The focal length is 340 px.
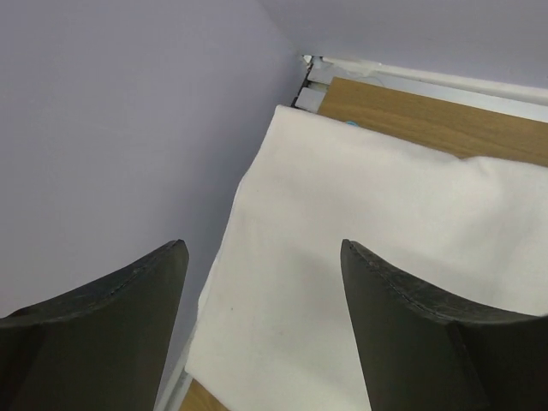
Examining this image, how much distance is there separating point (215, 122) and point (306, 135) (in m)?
0.084

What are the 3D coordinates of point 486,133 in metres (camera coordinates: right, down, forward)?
(0.149, -0.055, 0.234)

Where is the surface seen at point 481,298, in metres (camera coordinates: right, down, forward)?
(0.117, 0.050, 0.190)

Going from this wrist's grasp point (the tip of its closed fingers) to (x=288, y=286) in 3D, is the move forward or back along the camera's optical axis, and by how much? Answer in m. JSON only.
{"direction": "forward", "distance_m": 0.095}

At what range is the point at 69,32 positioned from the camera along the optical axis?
189 millimetres

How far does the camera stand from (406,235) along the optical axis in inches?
8.72

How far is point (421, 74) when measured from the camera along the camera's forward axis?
0.891ft

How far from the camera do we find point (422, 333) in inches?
2.75

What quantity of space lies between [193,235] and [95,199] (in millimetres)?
108

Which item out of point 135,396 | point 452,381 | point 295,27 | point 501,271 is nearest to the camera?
point 452,381

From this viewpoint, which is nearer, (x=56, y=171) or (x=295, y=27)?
(x=56, y=171)

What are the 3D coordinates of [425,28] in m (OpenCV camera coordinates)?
(0.102, -0.124, 0.226)

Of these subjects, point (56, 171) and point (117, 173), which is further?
point (117, 173)

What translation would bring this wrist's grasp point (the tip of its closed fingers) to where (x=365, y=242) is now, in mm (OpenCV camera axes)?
(67, 6, 82)

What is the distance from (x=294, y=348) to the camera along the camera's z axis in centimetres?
23.1

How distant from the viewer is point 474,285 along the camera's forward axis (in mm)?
194

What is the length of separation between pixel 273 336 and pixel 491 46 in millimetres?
243

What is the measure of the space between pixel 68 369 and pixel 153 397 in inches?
2.16

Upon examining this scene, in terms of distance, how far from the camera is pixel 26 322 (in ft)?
0.205

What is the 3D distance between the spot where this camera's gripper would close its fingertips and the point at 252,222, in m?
0.123

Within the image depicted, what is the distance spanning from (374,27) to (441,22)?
53 millimetres

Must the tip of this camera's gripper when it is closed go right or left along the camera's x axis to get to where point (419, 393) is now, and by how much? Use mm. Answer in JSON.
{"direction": "right", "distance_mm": 38}

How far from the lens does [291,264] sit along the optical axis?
0.815 feet

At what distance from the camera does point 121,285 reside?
0.307ft

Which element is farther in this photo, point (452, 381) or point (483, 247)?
point (483, 247)

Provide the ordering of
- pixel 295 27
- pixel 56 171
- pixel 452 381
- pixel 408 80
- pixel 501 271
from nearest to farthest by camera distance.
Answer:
pixel 452 381 → pixel 501 271 → pixel 56 171 → pixel 408 80 → pixel 295 27

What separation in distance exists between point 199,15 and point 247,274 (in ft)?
0.651
